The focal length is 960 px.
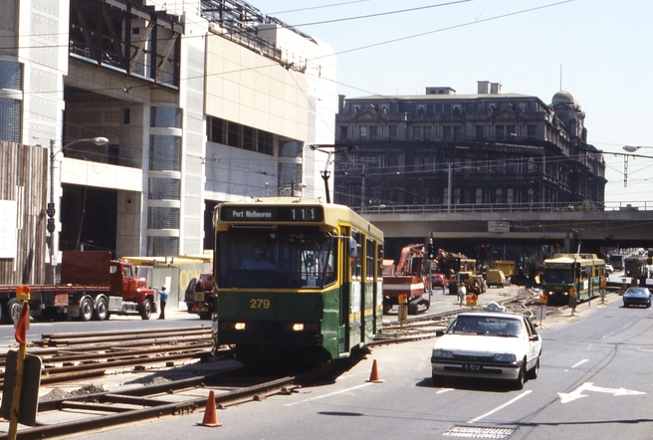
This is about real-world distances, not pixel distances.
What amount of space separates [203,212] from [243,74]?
38.3 feet

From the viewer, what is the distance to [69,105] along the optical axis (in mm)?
67984

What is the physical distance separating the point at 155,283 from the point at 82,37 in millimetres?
17720

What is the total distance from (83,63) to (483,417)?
48274 mm

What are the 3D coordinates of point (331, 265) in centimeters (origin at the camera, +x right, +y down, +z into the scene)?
(10, 83, 1757)

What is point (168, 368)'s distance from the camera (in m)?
20.0

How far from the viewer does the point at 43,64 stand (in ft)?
174

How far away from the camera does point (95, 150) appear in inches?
2627

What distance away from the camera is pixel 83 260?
43.3 meters

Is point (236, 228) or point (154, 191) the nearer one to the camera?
point (236, 228)

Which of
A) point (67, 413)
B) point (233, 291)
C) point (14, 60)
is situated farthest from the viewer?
point (14, 60)

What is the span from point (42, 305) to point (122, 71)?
1015 inches

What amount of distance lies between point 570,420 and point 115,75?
51.6 metres

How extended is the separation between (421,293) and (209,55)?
28.2m

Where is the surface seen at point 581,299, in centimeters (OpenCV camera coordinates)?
(1819, 564, 6854)

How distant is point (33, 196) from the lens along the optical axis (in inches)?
1726

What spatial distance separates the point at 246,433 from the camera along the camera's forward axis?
40.0 feet

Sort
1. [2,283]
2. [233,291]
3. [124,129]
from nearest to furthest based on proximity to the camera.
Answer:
[233,291] → [2,283] → [124,129]

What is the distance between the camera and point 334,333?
1785 centimetres

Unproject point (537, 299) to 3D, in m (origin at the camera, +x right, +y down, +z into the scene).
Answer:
(15.70, 5.90, 71.71)

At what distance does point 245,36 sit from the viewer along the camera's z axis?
79237 mm

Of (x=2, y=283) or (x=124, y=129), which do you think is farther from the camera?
(x=124, y=129)
